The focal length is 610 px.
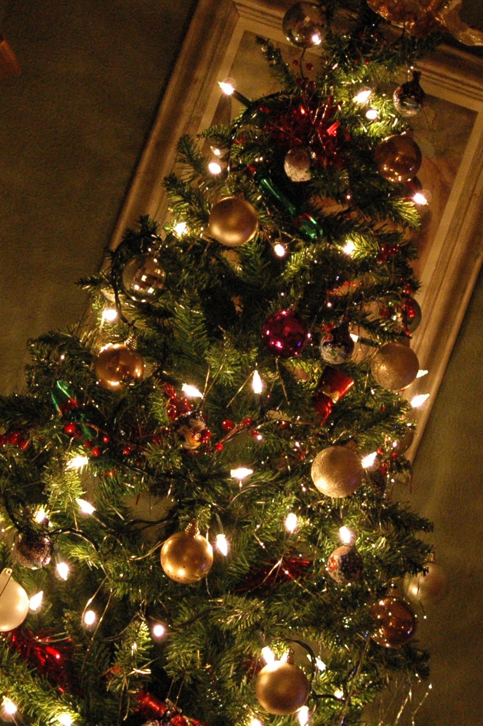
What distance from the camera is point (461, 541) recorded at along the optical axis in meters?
1.60

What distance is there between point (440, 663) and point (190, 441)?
38.8 inches

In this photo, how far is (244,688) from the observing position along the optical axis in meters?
1.14

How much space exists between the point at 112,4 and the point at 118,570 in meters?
1.57

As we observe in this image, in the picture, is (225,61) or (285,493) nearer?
(285,493)

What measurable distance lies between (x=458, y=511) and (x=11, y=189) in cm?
152

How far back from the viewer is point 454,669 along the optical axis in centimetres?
150

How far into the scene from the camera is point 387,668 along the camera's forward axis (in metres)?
1.18

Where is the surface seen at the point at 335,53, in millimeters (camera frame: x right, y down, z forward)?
(182, -599, 1190)

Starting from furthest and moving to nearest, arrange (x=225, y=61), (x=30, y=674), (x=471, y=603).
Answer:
(x=225, y=61)
(x=471, y=603)
(x=30, y=674)

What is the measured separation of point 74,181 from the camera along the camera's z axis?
5.83 feet

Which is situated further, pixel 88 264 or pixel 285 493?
pixel 88 264

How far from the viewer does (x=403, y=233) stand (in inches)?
49.1

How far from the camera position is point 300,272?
45.3 inches

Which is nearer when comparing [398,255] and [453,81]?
[398,255]

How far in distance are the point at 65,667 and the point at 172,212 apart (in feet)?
3.05

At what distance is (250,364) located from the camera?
113cm

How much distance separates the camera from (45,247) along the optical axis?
69.2 inches

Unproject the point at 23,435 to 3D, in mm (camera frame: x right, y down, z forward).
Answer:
(-424, 140, 1195)

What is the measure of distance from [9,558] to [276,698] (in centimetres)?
61

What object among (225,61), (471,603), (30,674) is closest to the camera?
(30,674)

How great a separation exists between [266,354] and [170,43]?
120cm

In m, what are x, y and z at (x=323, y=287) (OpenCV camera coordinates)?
(0.16, -0.14, 1.16)
